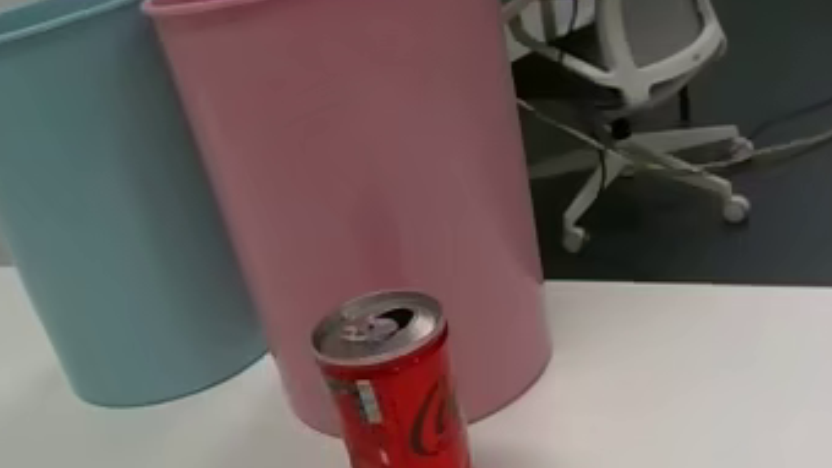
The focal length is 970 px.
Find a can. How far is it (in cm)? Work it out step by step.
Position in the image: (404, 430)
Edge pixels: (346, 445), (463, 419)
Apparent size = √((463 − 346)² + (445 − 419)²) = 120 px
True size ≈ 4.6 cm
Distance from the camera = focal length × true size ÷ apparent size = 970 × 4.6 ÷ 120 = 37.2 cm
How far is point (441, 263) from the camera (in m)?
0.436
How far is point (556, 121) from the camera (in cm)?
289.6
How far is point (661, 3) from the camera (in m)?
2.396
